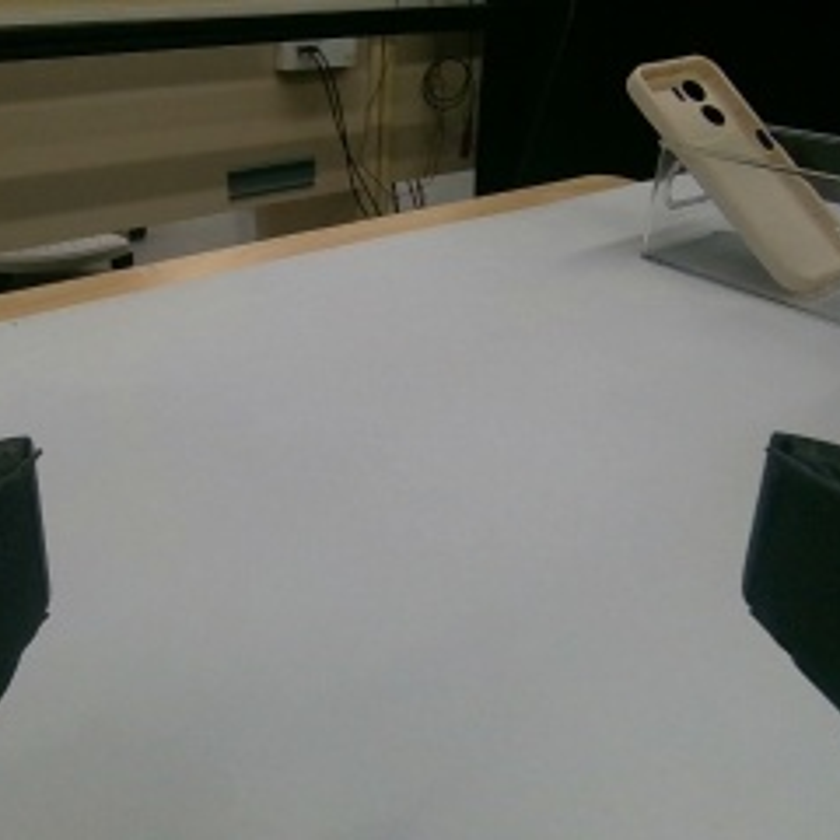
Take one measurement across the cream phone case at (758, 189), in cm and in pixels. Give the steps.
Real size ≈ 17.1 cm
Edges: (660, 64), (831, 281)
Size in the image = √((831 − 660)² + (281 − 64)²) = 276 px
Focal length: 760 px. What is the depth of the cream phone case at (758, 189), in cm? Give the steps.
Distance from the camera = focal length × real size / size in the image = 760 × 17.1 / 276 = 47.1 cm
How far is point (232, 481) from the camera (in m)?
0.286
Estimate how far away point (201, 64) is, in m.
1.430
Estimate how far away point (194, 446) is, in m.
0.307
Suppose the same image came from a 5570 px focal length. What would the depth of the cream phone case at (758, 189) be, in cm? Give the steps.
Distance from the camera = focal length × real size / size in the image = 5570 × 17.1 / 276 = 345.1 cm
